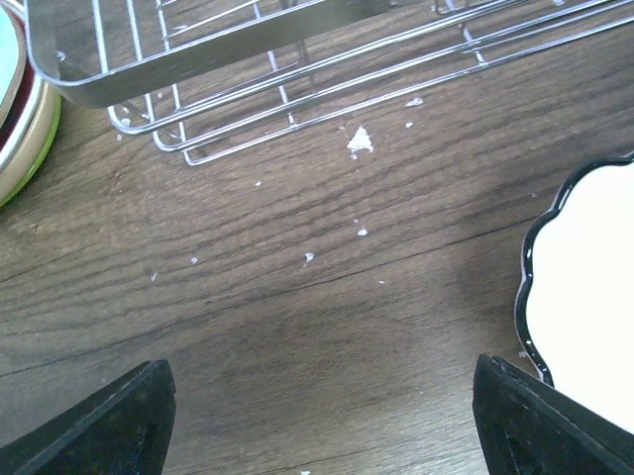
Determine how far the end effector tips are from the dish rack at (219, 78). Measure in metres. 0.235 m
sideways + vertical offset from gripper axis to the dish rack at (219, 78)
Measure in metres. left 0.071 m / up 0.061 m
